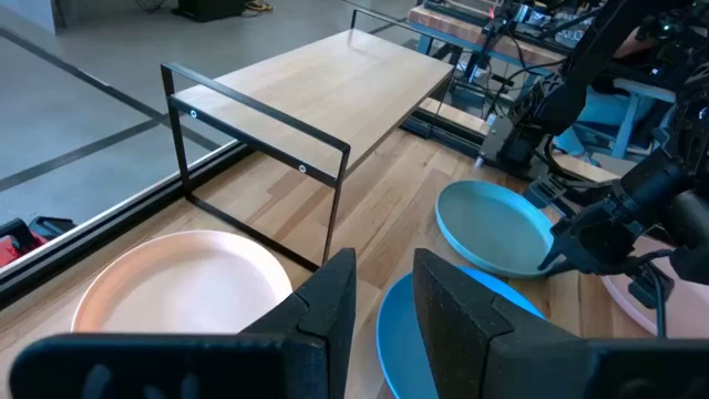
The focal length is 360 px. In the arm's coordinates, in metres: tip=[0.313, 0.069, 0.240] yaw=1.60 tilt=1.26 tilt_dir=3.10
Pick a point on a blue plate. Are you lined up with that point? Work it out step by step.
Blue plate: pixel (400, 341)
Where the gripper would land if lowered vertically: below the image
Offset right in the image ≈ 0.080 m
Offset up in the image ≈ 0.121 m
Image right, in the arm's axes = (cos(yaw), sin(yaw)) = (cos(1.60), sin(1.60)) = (-0.029, 1.000)
Image up, in the arm's axes = (-sin(yaw), cos(yaw)) = (-1.000, -0.029)
Move = offset right * image right + offset up * image up = 0.080 * (-0.029, 1.000) + 0.121 * (-1.000, -0.029) = (-0.123, 0.076) m
New position = tip + move = (0.313, 0.069) + (-0.123, 0.076) = (0.190, 0.145) m
Distance to move = sqrt((-0.123)^2 + 0.076^2) = 0.145 m
Lined up (within 0.02 m)? 0.145 >= 0.02, so no
